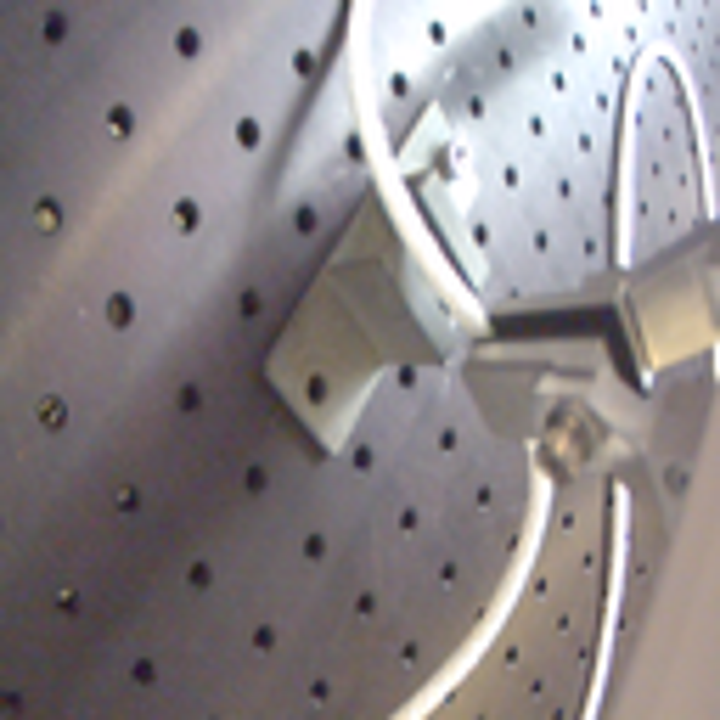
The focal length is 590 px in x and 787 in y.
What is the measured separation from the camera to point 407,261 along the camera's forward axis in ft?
0.472

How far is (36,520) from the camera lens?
0.120 metres

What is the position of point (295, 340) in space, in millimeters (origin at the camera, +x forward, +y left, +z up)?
(154, 18, 5)

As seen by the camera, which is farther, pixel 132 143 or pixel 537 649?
pixel 537 649

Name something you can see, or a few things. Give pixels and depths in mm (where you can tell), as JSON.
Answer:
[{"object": "grey bracket", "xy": [345, 345], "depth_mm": 163}, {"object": "cable", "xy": [419, 239]}]

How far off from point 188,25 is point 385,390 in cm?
9.6

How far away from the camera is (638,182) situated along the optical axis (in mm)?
263

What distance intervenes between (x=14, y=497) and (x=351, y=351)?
0.093 metres

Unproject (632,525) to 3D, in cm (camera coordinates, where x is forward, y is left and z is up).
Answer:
(26.7, -13.1, -6.0)

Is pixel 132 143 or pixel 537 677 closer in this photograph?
pixel 132 143

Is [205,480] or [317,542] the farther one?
[317,542]

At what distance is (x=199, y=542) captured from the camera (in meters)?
0.144

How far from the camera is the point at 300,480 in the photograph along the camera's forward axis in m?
0.161

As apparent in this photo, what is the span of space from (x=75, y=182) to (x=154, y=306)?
3.0 centimetres

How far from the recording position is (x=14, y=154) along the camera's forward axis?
0.376ft

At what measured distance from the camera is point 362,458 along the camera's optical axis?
0.178m

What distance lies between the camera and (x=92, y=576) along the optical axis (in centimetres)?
12.8

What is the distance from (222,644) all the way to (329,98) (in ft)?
0.384
